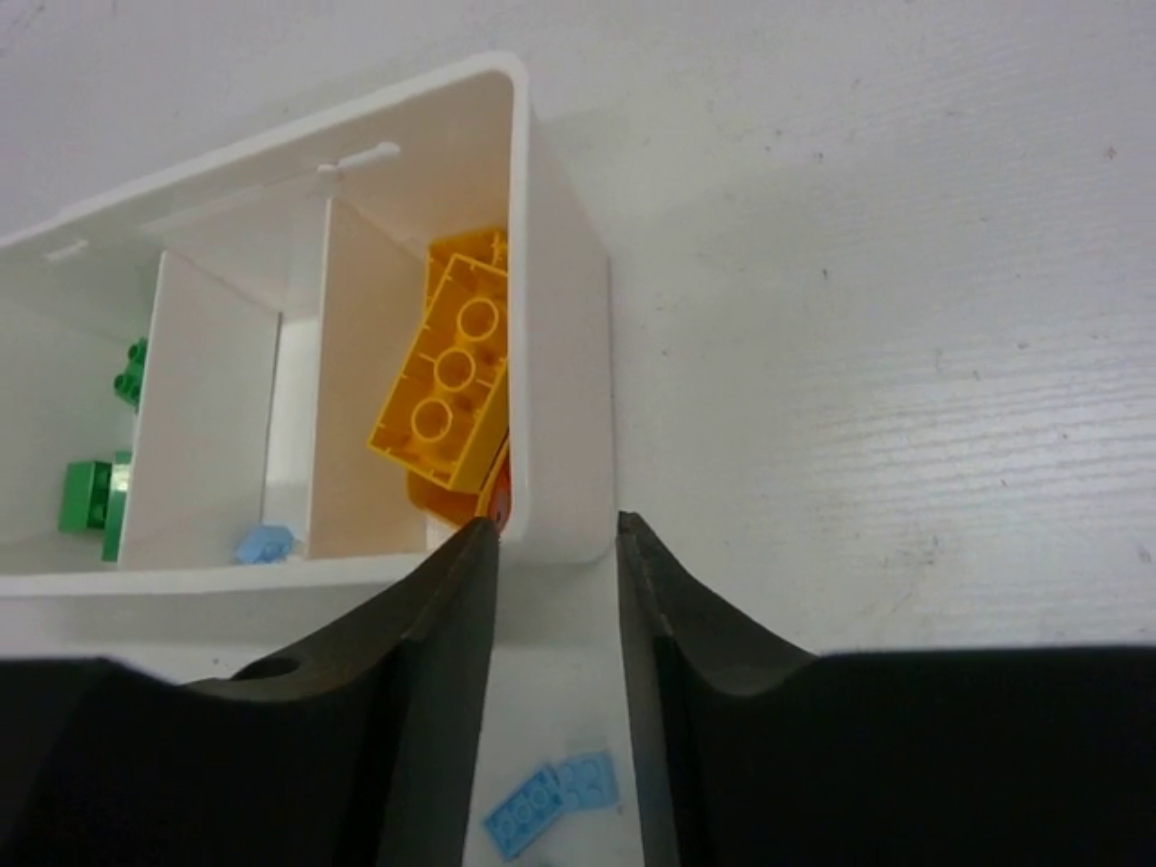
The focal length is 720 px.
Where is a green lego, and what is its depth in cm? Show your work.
Pixel: (85, 477)
Opposite edges: (80, 532), (90, 461)
Apparent size = √((90 - 80)² + (532 - 461)²) = 72 px
Real size ≈ 3.2 cm
Distance = focal length × real size / apparent size = 720 × 3.2 / 72 = 32.0 cm
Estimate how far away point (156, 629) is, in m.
0.331
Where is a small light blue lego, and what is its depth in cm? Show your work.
Pixel: (519, 820)
Opposite edges: (511, 795), (543, 830)
Apparent size = √((543 - 511)² + (830 - 795)²) = 47 px
Real size ≈ 1.5 cm
Distance = focal length × real size / apparent size = 720 × 1.5 / 47 = 23.0 cm
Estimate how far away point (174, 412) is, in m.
0.273
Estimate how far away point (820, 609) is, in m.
0.218
